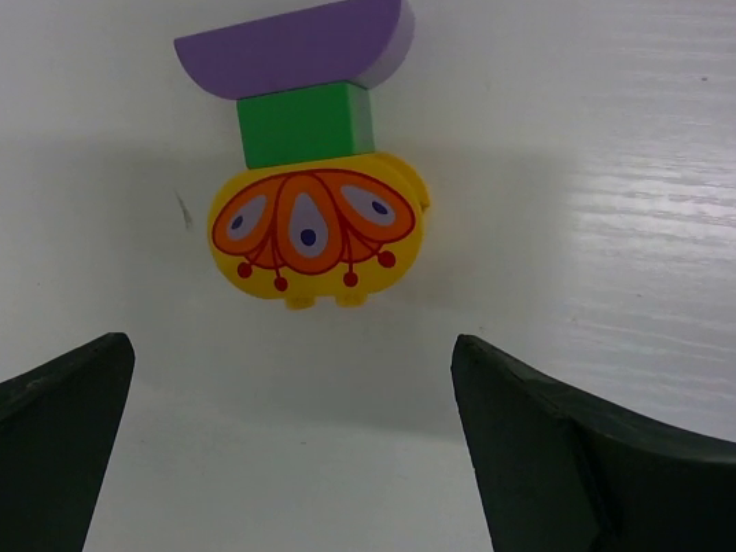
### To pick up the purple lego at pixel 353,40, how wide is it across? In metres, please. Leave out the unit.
0.019

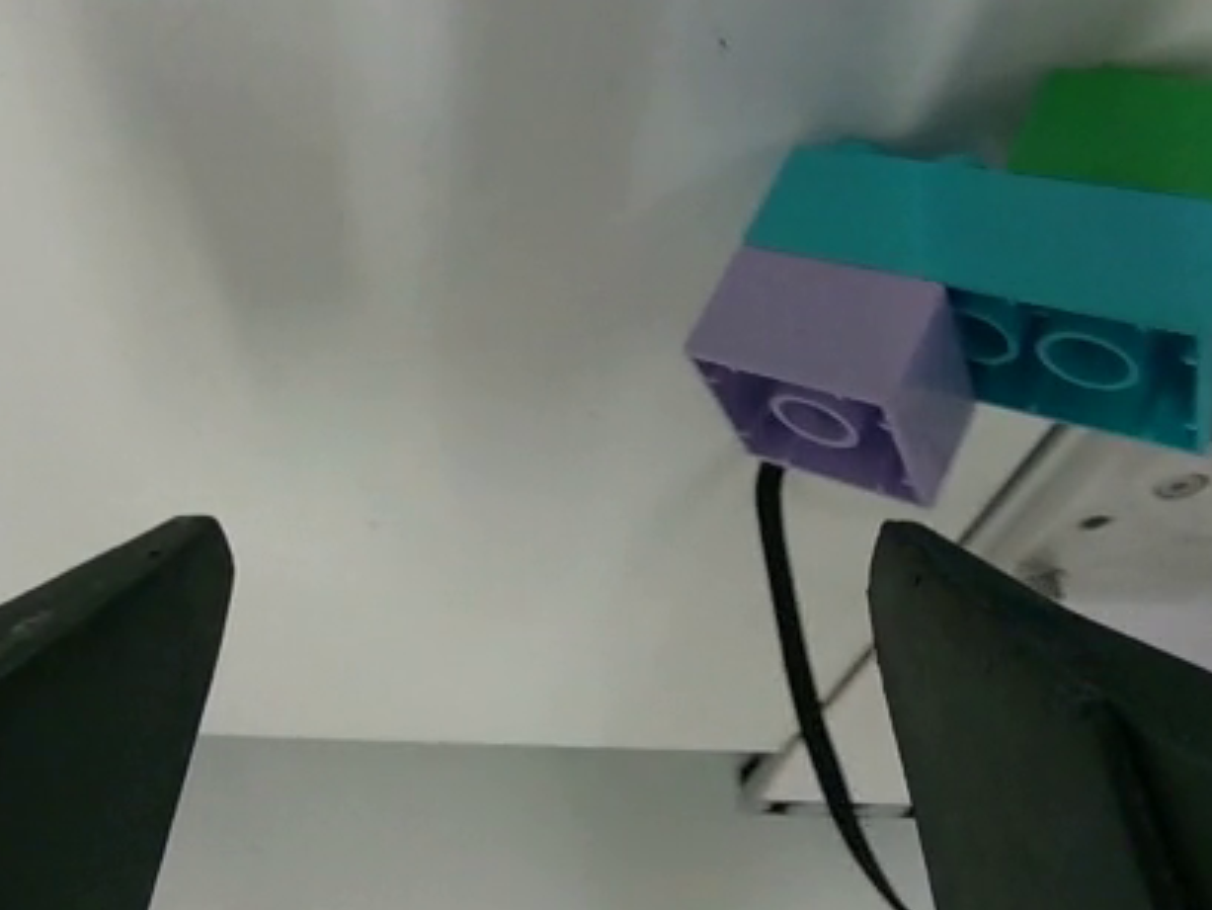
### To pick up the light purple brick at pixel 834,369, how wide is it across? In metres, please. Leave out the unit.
0.040

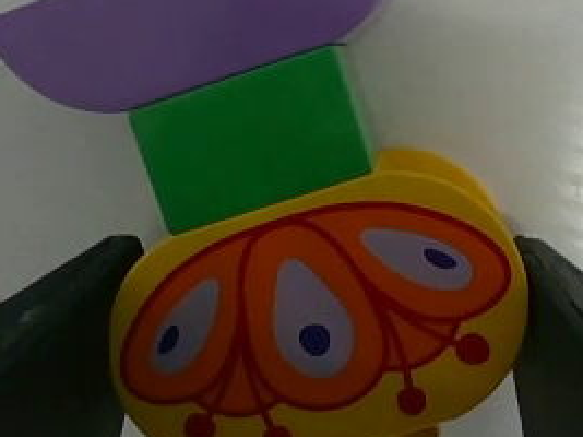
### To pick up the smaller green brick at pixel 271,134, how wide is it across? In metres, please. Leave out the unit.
0.018

